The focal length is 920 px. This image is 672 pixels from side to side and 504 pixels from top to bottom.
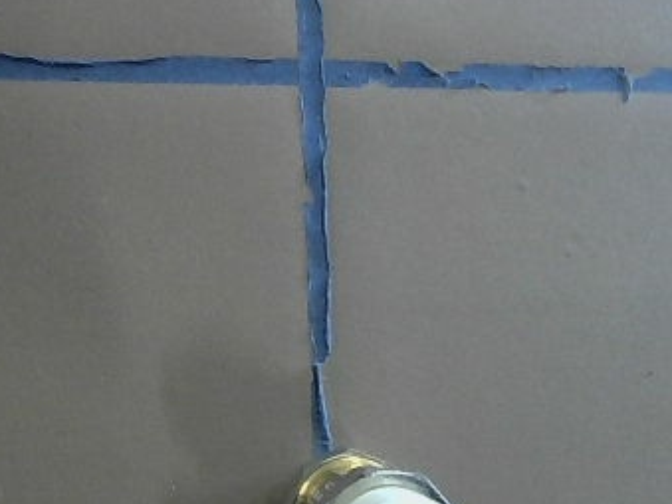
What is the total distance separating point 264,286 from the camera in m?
0.326

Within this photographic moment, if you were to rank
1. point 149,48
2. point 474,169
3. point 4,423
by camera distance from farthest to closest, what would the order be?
point 474,169 → point 149,48 → point 4,423

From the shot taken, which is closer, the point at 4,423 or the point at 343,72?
the point at 4,423

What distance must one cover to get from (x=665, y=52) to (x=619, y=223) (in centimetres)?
7.2

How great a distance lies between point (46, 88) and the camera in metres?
0.317

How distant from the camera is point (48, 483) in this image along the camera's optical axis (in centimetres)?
30.3

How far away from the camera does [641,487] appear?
1.150 ft

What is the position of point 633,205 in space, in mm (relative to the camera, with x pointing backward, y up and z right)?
(-362, 18, 116)

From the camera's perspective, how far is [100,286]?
1.030ft

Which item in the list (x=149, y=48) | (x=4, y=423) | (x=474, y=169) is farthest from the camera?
(x=474, y=169)

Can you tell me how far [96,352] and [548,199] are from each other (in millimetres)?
177

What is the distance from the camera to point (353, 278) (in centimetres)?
33.4

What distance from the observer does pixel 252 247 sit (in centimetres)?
32.7

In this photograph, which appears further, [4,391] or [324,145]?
[324,145]

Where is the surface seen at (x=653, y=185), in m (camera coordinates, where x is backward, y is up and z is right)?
(-0.365, 0.026, 0.124)

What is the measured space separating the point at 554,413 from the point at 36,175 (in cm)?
20.6

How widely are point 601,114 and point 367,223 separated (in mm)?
105

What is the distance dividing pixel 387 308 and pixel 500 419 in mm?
59

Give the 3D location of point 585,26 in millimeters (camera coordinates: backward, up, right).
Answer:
(-365, 88, 98)

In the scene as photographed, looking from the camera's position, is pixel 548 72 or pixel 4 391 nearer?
pixel 4 391

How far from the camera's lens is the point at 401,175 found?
342 millimetres

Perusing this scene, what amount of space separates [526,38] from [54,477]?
23.6 cm

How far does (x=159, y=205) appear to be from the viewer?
321 mm
